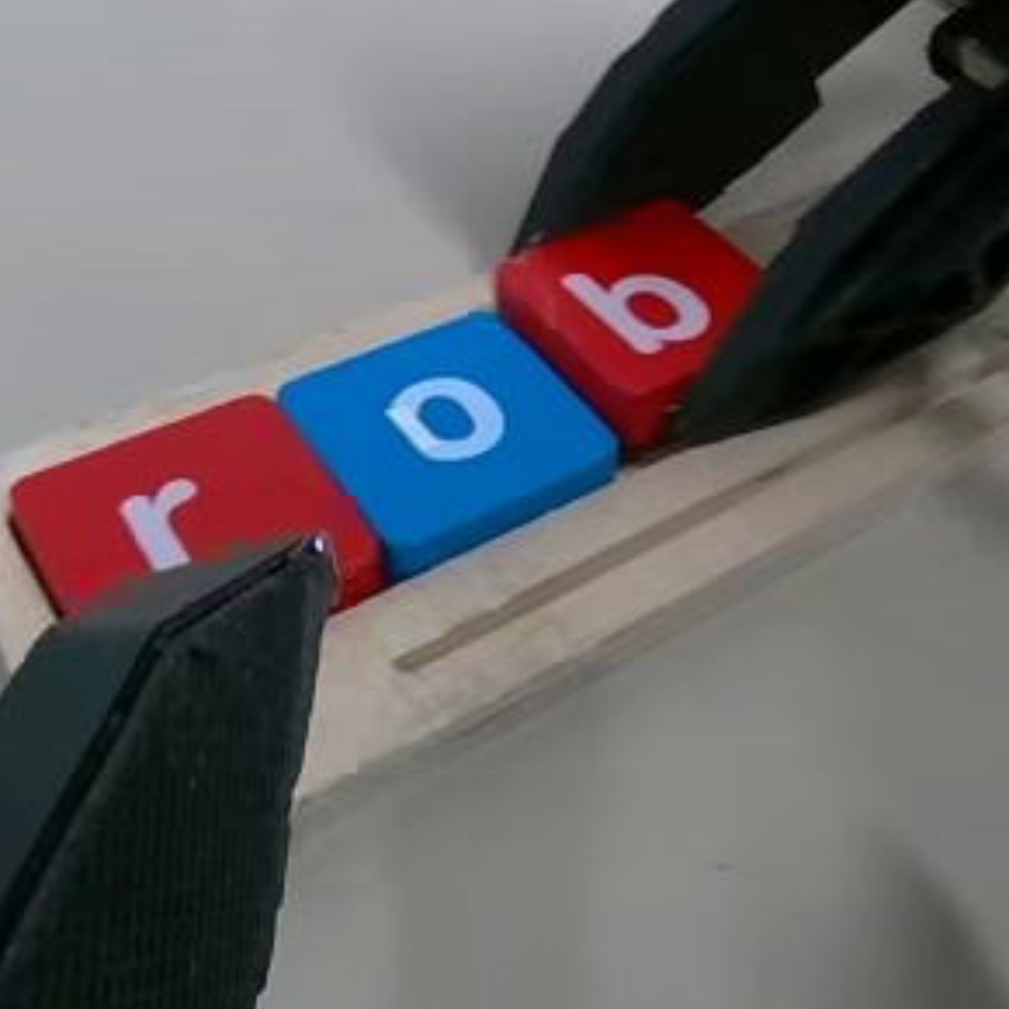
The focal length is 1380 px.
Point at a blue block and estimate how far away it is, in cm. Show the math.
Pixel: (449, 428)
Opposite edges: (345, 482), (559, 381)
Size in the image = sqrt((559 - 345)^2 + (482 - 381)^2) = 237 px
Real size ≈ 3.0 cm
Distance = focal length * real size / size in the image = 1380 * 3.0 / 237 = 17.5 cm
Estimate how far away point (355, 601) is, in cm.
15.4
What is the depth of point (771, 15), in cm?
19.6
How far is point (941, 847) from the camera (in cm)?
14.4
